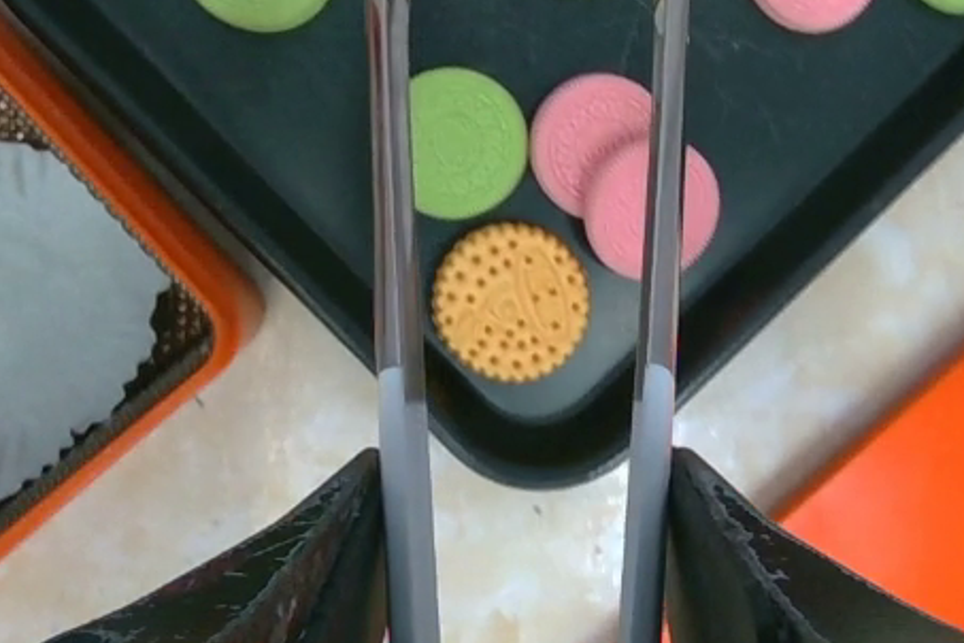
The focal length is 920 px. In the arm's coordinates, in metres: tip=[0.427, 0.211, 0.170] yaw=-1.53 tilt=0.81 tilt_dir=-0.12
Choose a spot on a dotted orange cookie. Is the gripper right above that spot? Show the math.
Dotted orange cookie: at (511, 292)
Spot straight below the gripper: (463, 374)
Error right in the picture ≈ 0.014 m
Error up in the picture ≈ 0.025 m
Picture right, in the arm's axes = (cos(yaw), sin(yaw)) = (cos(-1.53), sin(-1.53)) = (0.041, -0.999)
Picture up, in the arm's axes = (-sin(yaw), cos(yaw)) = (0.999, 0.041)
Move = error right × picture right + error up × picture up = 0.014 × (0.041, -0.999) + 0.025 × (0.999, 0.041) = (0.026, -0.013) m
New position = tip + move = (0.427, 0.211) + (0.026, -0.013) = (0.453, 0.198) m
Length of the move = √(0.026² + (-0.013)²) = 0.029 m
Lined up (within 0.02 m)? 0.029 ≥ 0.02, so no
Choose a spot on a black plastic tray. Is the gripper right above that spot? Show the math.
Black plastic tray: at (826, 116)
Spot straight below the gripper: (463, 374)
Error right in the picture ≈ 0.120 m
Error up in the picture ≈ 0.083 m
Picture right, in the arm's axes = (cos(yaw), sin(yaw)) = (cos(-1.53), sin(-1.53)) = (0.041, -0.999)
Picture up, in the arm's axes = (-sin(yaw), cos(yaw)) = (0.999, 0.041)
Move = error right × picture right + error up × picture up = 0.120 × (0.041, -0.999) + 0.083 × (0.999, 0.041) = (0.088, -0.116) m
New position = tip + move = (0.427, 0.211) + (0.088, -0.116) = (0.515, 0.095) m
Length of the move = √(0.088² + (-0.116)²) = 0.146 m
Lined up (within 0.02 m)? 0.146 ≥ 0.02, so no
